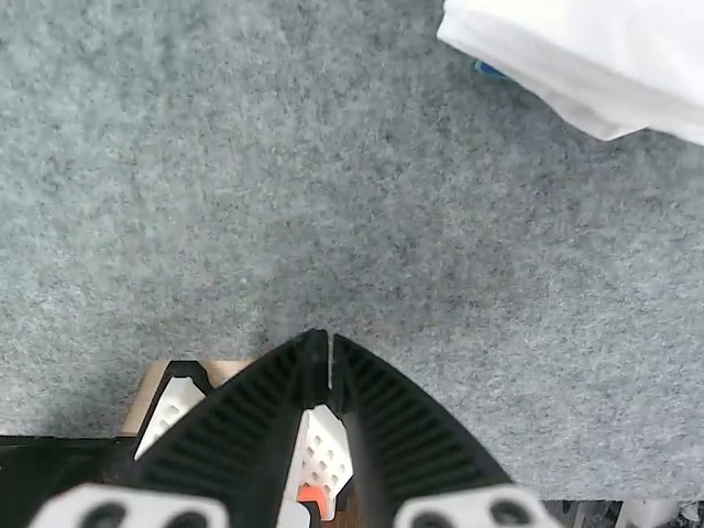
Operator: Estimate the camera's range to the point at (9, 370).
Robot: approx. 9.7 in
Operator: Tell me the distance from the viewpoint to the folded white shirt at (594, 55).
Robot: approx. 4.4 in
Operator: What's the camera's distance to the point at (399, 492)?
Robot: approx. 3.3 in
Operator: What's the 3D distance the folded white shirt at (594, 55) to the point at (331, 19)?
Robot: approx. 3.6 in
